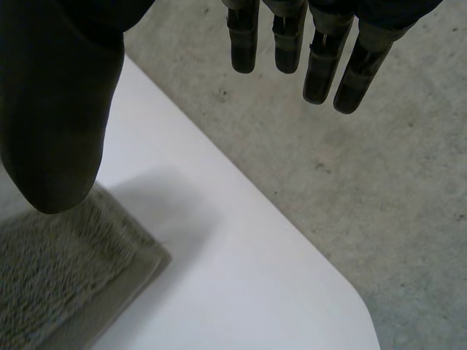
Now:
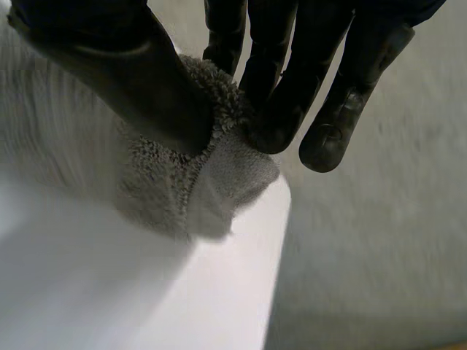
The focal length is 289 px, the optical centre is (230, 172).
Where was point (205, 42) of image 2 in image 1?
[250, 137]
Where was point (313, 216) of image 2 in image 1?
[392, 326]
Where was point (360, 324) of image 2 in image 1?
out of view
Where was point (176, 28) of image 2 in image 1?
[215, 124]
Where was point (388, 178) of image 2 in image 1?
out of view
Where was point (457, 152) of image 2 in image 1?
out of view
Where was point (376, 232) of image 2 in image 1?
out of view
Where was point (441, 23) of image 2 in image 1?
out of view
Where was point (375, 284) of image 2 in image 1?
out of view
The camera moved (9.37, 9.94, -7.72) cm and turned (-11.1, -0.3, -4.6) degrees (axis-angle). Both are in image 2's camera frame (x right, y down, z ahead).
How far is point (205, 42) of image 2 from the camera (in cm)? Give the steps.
Match in image 1: (250, 137)
Lens distortion: small
With the camera's turn undone = (250, 137) rotated by (11.1, 0.3, 4.6) degrees = (258, 80)
Shift in x = 258 − 205 = 53 px
Pixels from centre = 258 − 230 = 28 px
Depth = (focal length × move right − pixels from centre × move ahead) / shift = (289 × 9.37 − 28 × (-7.72)) / 53 = (2707.93 − (-216.16)) / 53 = 2924.09 / 53 = 55.2 cm
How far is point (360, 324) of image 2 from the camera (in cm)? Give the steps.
Match in image 1: out of view, so can't triangulate
Depth ≈ 70.9 cm
